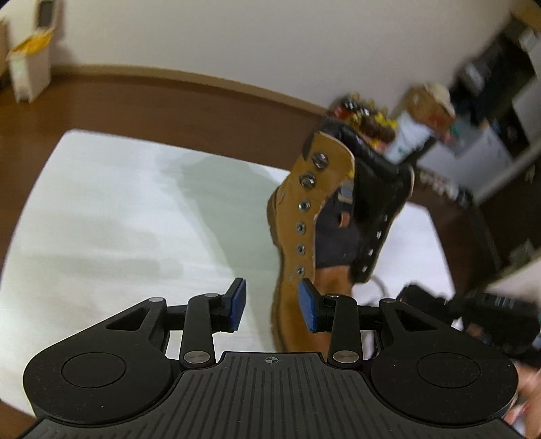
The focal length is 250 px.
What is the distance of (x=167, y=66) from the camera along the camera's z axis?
135.0 cm

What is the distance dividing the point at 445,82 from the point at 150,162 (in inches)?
88.51

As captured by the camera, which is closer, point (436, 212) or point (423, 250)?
point (423, 250)

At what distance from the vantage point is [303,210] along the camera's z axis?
22.4cm

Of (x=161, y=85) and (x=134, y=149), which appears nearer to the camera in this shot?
(x=134, y=149)

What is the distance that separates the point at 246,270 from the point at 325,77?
5.558 feet

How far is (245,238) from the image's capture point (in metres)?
0.321

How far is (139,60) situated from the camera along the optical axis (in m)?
1.254

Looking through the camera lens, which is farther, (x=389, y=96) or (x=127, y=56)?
(x=389, y=96)

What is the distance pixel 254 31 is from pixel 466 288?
8.064ft

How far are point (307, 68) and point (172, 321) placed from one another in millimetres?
1785

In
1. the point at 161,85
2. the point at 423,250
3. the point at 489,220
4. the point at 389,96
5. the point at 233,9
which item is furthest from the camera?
the point at 489,220

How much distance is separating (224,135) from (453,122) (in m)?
1.775

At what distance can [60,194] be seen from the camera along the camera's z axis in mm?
244

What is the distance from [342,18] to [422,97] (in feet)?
2.729

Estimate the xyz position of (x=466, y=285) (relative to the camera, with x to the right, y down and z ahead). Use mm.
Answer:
(1621, 545, 1622)

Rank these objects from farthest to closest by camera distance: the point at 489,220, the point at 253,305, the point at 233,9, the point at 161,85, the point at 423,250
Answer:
the point at 489,220 → the point at 161,85 → the point at 233,9 → the point at 423,250 → the point at 253,305

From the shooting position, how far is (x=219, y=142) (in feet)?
4.302

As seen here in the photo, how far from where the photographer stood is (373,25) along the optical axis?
3.813ft

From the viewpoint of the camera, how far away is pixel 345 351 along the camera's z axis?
62mm

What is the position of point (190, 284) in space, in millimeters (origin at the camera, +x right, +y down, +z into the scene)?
(-92, 70, 266)

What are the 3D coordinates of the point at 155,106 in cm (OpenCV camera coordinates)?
(-69.3, -67.4, 126.9)

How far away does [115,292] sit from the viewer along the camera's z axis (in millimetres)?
228
